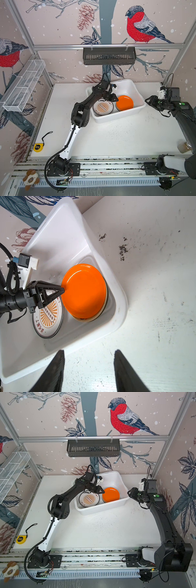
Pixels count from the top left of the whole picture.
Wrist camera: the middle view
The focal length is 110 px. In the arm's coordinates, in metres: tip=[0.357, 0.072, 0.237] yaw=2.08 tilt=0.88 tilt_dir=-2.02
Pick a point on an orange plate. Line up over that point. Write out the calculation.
Orange plate: at (84, 291)
Spot straight below the gripper: (139, 330)
Offset right in the picture ~ -0.141 m
Offset up in the picture ~ 0.106 m
Picture right, in the arm's axes = (cos(yaw), sin(yaw)) = (cos(2.08), sin(2.08)) = (-0.487, 0.873)
Picture up, in the arm's axes = (-sin(yaw), cos(yaw)) = (-0.873, -0.487)
Move = offset right * picture right + offset up * picture up = -0.141 * (-0.487, 0.873) + 0.106 * (-0.873, -0.487) = (-0.024, -0.175) m
New position = tip + move = (0.357, 0.072) + (-0.024, -0.175) = (0.333, -0.103) m
Distance to move = sqrt((-0.024)**2 + (-0.175)**2) = 0.177 m
Already lined up (within 0.02 m)? 0.177 >= 0.02, so no
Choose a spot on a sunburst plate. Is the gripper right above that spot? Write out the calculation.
Sunburst plate: at (49, 314)
Spot straight below the gripper: (139, 330)
Offset right in the picture ~ -0.316 m
Offset up in the picture ~ 0.041 m
Picture right, in the arm's axes = (cos(yaw), sin(yaw)) = (cos(2.08), sin(2.08)) = (-0.487, 0.873)
Picture up, in the arm's axes = (-sin(yaw), cos(yaw)) = (-0.873, -0.487)
Move = offset right * picture right + offset up * picture up = -0.316 * (-0.487, 0.873) + 0.041 * (-0.873, -0.487) = (0.118, -0.296) m
New position = tip + move = (0.357, 0.072) + (0.118, -0.296) = (0.475, -0.224) m
Distance to move = sqrt(0.118**2 + (-0.296)**2) = 0.319 m
Lined up (within 0.02 m)? 0.319 >= 0.02, so no
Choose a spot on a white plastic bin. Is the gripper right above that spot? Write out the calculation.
White plastic bin: at (68, 238)
Spot straight below the gripper: (139, 330)
Offset right in the picture ~ -0.166 m
Offset up in the picture ~ 0.259 m
Picture right, in the arm's axes = (cos(yaw), sin(yaw)) = (cos(2.08), sin(2.08)) = (-0.487, 0.873)
Picture up, in the arm's axes = (-sin(yaw), cos(yaw)) = (-0.873, -0.487)
Move = offset right * picture right + offset up * picture up = -0.166 * (-0.487, 0.873) + 0.259 * (-0.873, -0.487) = (-0.145, -0.271) m
New position = tip + move = (0.357, 0.072) + (-0.145, -0.271) = (0.212, -0.199) m
Distance to move = sqrt((-0.145)**2 + (-0.271)**2) = 0.307 m
Lined up (within 0.02 m)? 0.307 >= 0.02, so no
